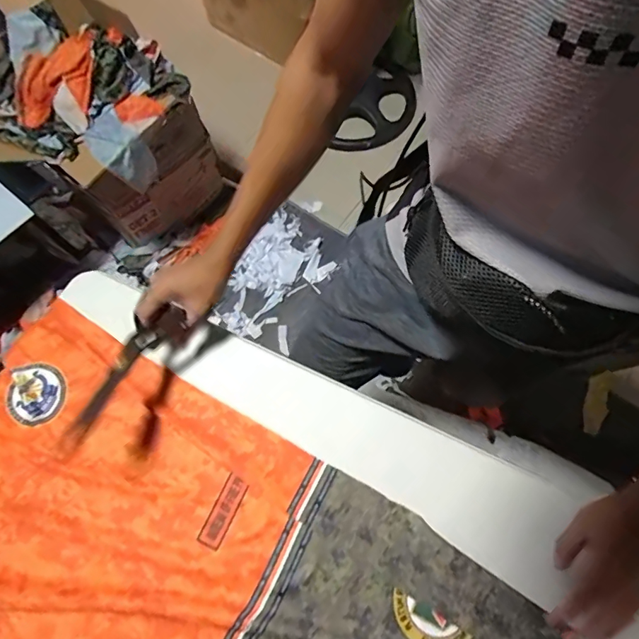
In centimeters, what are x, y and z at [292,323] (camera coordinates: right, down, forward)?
(-8.5, 1.1, 141.1)

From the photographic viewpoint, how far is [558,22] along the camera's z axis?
189 mm

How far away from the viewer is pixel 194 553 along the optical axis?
1.694ft

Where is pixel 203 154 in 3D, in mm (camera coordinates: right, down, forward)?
(-364, -521, 1387)

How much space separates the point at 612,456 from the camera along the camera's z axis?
47.98 inches

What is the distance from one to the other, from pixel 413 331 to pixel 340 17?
341 millimetres

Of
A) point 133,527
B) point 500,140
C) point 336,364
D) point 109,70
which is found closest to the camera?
point 500,140

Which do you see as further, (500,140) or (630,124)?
(500,140)

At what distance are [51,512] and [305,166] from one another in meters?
0.499

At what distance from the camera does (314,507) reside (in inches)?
20.74

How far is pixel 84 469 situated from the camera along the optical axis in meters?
0.546

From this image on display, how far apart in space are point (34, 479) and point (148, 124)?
2.655 feet

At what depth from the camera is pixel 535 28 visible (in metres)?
0.200

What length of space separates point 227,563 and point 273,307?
3.142 feet

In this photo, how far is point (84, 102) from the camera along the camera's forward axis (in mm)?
1011

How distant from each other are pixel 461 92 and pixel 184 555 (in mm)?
537

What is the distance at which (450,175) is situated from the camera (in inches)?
12.54

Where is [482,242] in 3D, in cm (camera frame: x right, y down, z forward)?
(13.4, -6.3, 35.6)

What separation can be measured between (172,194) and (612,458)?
4.929 feet

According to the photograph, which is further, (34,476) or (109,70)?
(109,70)

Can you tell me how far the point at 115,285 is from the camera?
2.253 ft

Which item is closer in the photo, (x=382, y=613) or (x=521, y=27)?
(x=521, y=27)

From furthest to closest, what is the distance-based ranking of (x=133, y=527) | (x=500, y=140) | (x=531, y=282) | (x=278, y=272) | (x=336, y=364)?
(x=278, y=272), (x=336, y=364), (x=133, y=527), (x=531, y=282), (x=500, y=140)
